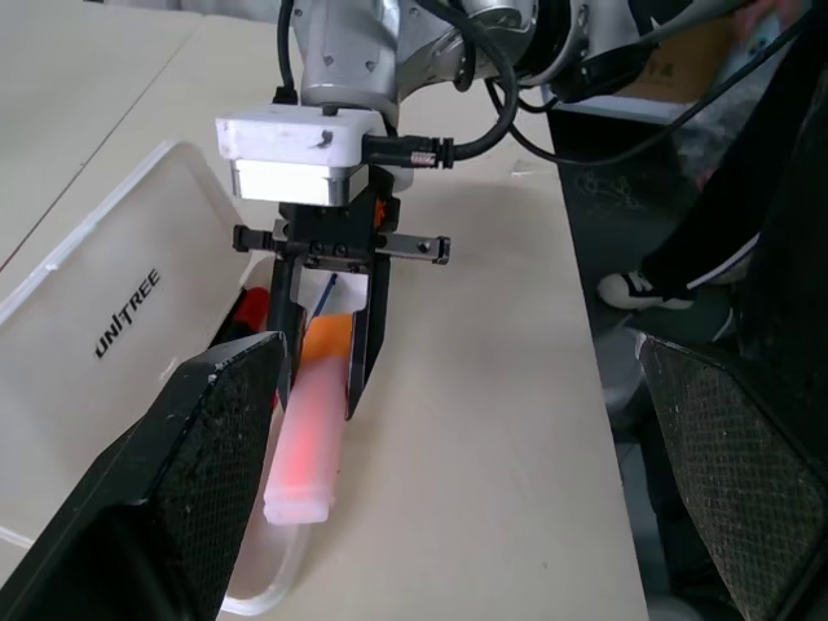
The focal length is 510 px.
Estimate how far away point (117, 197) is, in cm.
23.2
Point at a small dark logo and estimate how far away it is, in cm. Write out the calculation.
Location: (122, 317)
Edges: (95, 349), (158, 277)
Span in the image = √((158 − 95)² + (349 − 277)²) = 96 px
Actual span ≈ 4.8 cm
Distance from the camera = focal length × actual span / span in the image = 510 × 4.8 / 96 = 25.5 cm
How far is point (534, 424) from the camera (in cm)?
29.0
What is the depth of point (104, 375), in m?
0.23
